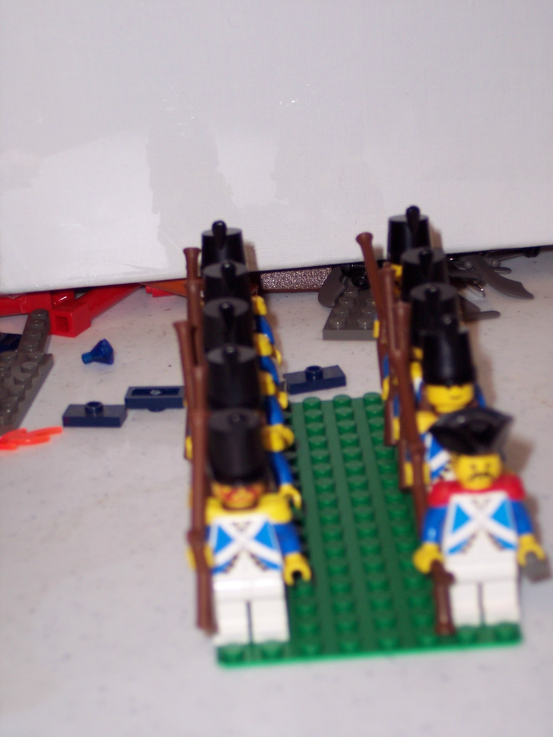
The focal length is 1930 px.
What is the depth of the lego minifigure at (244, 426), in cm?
42.7
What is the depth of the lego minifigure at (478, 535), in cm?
39.9
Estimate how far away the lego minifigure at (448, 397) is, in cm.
42.7
